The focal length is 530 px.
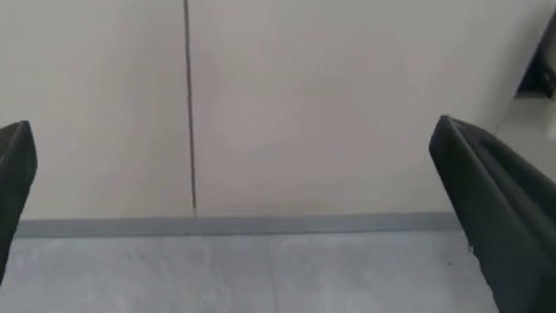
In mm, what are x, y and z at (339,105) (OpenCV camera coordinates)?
(78, -68, 716)

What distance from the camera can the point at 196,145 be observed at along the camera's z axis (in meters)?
0.733

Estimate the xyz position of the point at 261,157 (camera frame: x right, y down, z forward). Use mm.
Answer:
(-26, 0, 766)

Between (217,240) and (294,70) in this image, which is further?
(217,240)

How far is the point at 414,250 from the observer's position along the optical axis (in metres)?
0.964

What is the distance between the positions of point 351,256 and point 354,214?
0.299ft

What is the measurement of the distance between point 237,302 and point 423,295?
303mm

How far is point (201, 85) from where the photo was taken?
65.9 centimetres

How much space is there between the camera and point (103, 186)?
76.7cm

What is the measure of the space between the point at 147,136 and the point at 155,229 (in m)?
0.269

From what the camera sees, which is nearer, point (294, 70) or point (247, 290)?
point (294, 70)

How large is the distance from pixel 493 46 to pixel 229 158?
363mm

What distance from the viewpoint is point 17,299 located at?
81.5 cm

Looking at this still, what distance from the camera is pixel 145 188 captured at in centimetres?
78.3

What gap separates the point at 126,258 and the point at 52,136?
0.299 m

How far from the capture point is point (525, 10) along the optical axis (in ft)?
2.133

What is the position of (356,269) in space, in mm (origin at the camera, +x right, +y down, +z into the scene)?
(128, 191, 926)

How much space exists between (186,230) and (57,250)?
230mm

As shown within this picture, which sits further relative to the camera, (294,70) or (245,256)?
(245,256)

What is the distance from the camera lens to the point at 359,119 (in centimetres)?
73.8

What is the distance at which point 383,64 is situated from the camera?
67.7 centimetres
